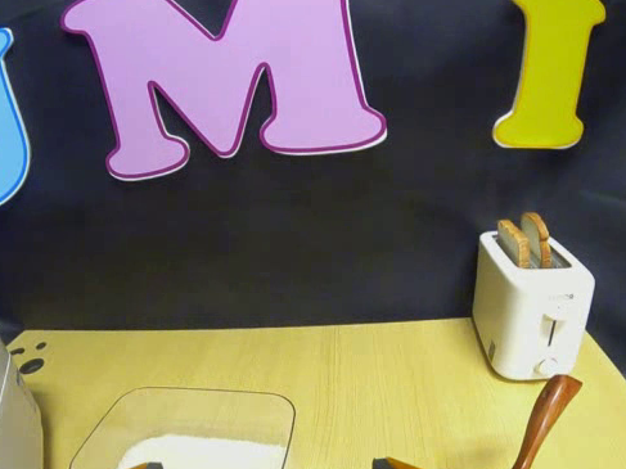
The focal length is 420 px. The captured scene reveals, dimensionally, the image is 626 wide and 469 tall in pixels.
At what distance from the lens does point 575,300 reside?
433 mm

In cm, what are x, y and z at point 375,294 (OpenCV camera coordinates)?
(10.2, 10.6, 64.4)

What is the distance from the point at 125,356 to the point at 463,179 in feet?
2.061

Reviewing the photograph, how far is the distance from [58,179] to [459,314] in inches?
26.73

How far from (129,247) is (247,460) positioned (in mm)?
388

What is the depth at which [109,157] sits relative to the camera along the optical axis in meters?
0.484

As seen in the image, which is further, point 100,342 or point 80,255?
point 100,342

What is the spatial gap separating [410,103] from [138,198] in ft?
1.256

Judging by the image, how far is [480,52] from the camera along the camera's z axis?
1.457 feet

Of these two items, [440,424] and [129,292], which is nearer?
[440,424]

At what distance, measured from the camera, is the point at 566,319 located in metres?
0.437

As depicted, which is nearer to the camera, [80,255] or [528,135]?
[528,135]

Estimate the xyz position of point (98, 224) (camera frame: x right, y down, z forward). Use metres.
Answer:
(-0.311, -0.026, 0.546)

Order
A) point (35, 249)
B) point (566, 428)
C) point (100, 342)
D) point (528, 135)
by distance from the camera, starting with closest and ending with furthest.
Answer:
point (566, 428)
point (528, 135)
point (35, 249)
point (100, 342)

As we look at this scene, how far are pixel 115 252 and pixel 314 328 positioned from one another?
13.97 inches

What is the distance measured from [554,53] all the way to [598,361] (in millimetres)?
492

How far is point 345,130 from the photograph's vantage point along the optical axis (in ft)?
1.599

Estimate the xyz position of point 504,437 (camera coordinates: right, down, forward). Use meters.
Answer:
(0.237, 0.254, 0.392)

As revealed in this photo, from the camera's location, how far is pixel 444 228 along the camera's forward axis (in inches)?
23.07

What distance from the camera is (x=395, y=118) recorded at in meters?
0.491

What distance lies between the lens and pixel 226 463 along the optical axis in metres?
0.370

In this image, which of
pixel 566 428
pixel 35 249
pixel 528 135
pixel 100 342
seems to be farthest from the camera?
pixel 100 342

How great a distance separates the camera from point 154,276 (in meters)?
0.614
